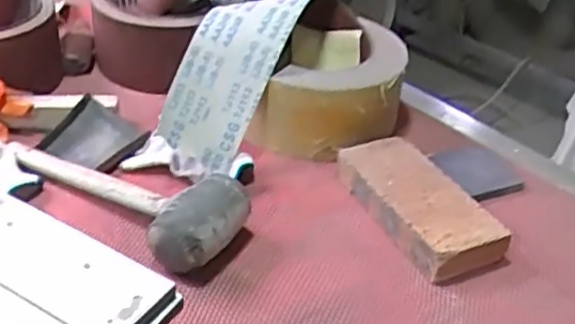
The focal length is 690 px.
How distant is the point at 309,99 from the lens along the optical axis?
3.078ft

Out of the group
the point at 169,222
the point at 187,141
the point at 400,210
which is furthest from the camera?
the point at 187,141

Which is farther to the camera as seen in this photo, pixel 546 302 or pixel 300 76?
pixel 300 76

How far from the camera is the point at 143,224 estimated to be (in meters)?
0.813

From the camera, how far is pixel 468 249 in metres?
0.774

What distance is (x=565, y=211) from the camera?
2.942ft

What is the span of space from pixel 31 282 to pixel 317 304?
304 mm

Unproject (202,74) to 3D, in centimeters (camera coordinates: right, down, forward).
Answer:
(-11.4, -11.7, 92.2)

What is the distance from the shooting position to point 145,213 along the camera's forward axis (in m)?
0.799

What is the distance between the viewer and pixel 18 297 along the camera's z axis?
0.552 m

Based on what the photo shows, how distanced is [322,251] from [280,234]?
5.5 centimetres

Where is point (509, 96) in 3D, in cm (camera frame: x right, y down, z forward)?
(86.7, -25.4, 271.9)

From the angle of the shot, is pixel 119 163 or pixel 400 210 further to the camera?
pixel 119 163

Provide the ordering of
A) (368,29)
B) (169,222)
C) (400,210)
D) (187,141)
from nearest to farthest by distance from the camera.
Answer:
(169,222) < (400,210) < (187,141) < (368,29)

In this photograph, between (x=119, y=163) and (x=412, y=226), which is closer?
(x=412, y=226)

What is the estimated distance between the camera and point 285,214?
87.1 cm

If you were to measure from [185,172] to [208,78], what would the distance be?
0.431 feet

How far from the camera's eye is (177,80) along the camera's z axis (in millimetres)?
909

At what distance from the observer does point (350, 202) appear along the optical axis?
2.989 ft

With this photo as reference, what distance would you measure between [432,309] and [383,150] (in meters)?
0.252

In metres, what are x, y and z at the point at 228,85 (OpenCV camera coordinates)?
(-0.080, -0.103, 0.926)

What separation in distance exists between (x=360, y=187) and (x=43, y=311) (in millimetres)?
475

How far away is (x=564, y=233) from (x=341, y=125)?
32.4cm
